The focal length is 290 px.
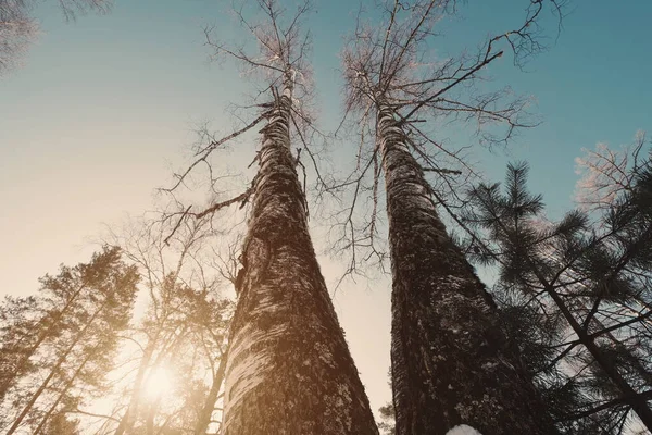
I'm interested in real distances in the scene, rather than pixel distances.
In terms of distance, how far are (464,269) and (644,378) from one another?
1.22 m

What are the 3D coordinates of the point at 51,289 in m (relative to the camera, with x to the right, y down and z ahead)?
(-11.97, 3.15, 12.59)

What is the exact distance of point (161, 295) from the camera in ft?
30.4

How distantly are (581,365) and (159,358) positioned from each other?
938cm

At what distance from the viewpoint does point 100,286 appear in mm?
13164

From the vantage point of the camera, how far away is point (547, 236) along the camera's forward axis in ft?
6.99

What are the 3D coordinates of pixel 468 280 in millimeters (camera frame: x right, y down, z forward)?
(761, 333, 1536)

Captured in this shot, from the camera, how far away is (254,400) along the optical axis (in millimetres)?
895

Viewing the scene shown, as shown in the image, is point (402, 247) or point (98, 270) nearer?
point (402, 247)

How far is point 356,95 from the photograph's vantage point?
22.9ft

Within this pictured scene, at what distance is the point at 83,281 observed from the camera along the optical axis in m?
13.0

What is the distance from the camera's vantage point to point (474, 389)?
1.04 meters

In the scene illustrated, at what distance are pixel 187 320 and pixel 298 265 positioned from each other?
901cm

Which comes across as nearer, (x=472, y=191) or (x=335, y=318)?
(x=335, y=318)

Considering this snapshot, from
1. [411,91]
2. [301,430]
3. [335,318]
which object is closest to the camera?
[301,430]

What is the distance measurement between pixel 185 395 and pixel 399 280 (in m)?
11.1

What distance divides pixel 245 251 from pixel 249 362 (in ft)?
2.51

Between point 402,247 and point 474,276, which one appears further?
point 402,247

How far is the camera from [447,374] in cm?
113

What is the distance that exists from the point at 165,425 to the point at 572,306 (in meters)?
10.4

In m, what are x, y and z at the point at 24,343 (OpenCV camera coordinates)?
(-12.13, 5.05, 11.60)

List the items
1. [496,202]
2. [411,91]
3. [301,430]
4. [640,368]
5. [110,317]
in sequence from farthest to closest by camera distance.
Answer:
[110,317] > [411,91] > [496,202] > [640,368] > [301,430]

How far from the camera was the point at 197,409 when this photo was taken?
9.88 m
